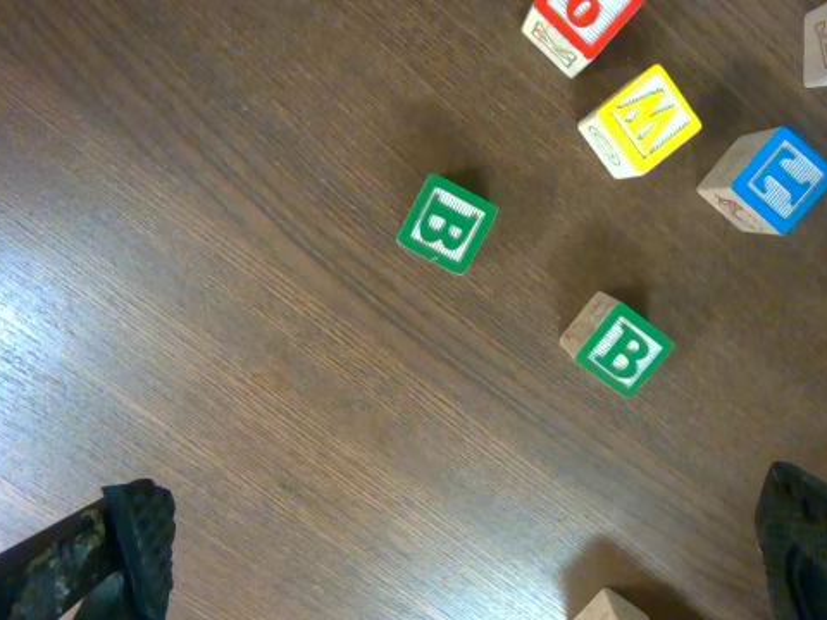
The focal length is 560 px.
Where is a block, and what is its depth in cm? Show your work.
Position in the image: (767, 181)
Edge pixels: (730, 148), (804, 215)
Size in pixels = sqrt((804 - 730)^2 + (215 - 148)^2) = 100 px
Physical size ≈ 4.0 cm
Depth = focal length * physical size / size in pixels = 560 * 4.0 / 100 = 22.4 cm
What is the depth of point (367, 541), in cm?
27.4
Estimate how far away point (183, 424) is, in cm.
26.3
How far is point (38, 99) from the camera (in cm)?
23.6
